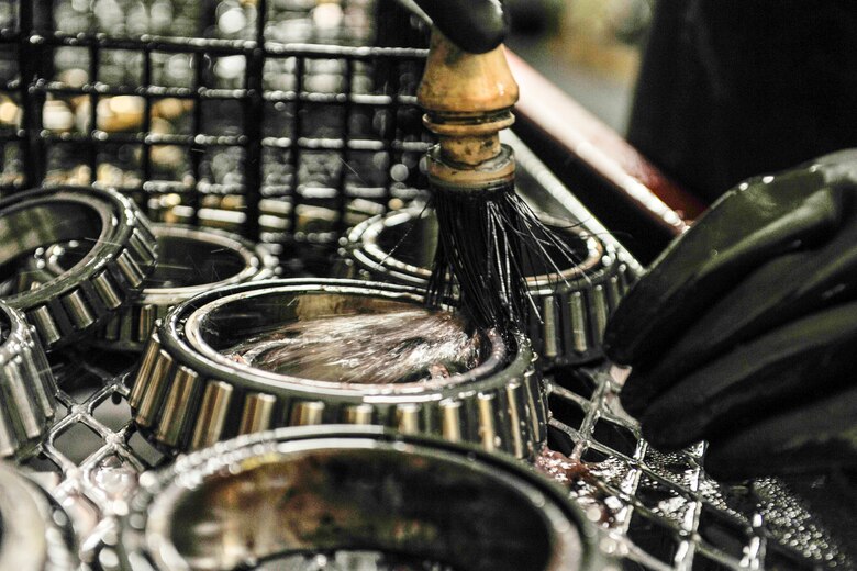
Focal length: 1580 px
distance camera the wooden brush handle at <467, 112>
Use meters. Somewhere near 0.486 m.
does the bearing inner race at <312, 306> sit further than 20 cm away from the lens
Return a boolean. True
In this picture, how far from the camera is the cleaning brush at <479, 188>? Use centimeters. 49.7 cm from the camera.
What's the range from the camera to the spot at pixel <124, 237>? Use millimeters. Looks like 538 mm.
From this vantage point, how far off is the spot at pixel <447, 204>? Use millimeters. The depth is 506 mm.
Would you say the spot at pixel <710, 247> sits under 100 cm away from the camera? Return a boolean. True
